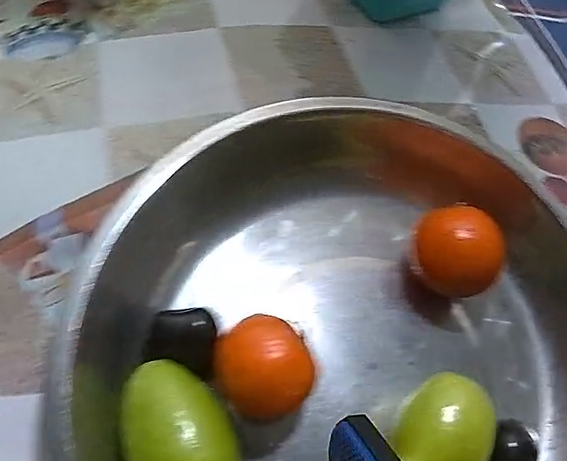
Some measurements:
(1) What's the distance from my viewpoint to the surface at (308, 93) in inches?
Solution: about 10.1 inches
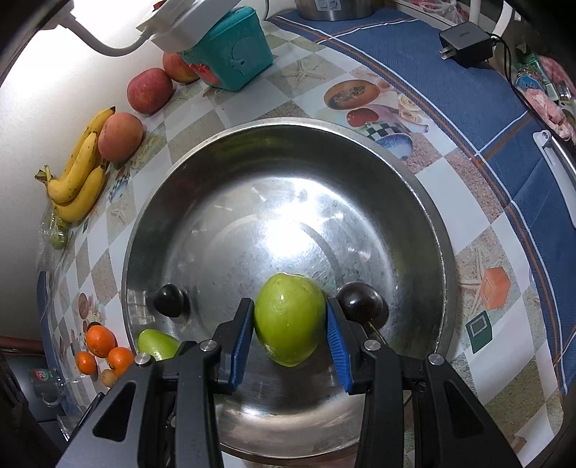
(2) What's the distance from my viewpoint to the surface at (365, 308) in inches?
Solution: about 4.3 inches
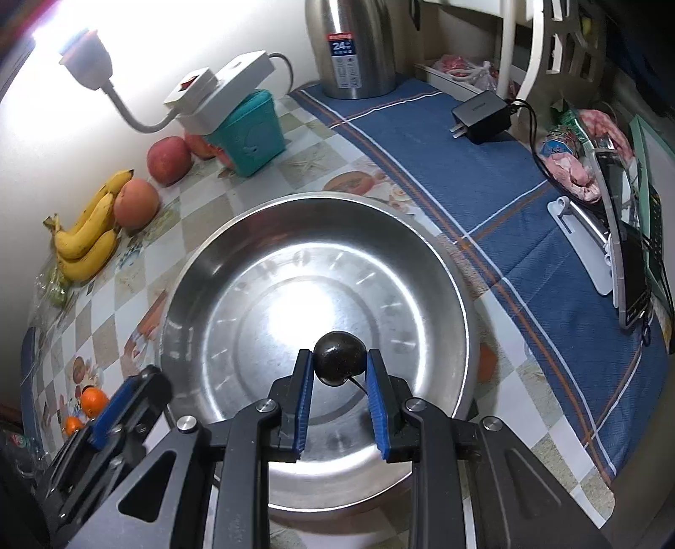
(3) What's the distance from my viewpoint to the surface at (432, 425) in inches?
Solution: about 2.7 inches
